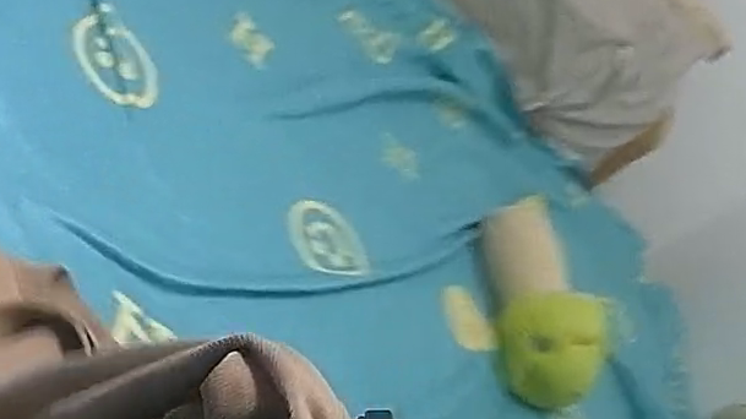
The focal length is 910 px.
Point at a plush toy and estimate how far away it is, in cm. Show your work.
Pixel: (553, 332)
Opposite edges: (498, 310), (592, 295)
Size in the image = sqrt((592 - 498)^2 + (310 - 295)^2) = 95 px
True size ≈ 9.2 cm
Distance = focal length * true size / size in the image = 910 * 9.2 / 95 = 88.1 cm
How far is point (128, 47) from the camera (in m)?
0.600
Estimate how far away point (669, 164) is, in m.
1.567
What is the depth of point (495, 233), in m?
0.902
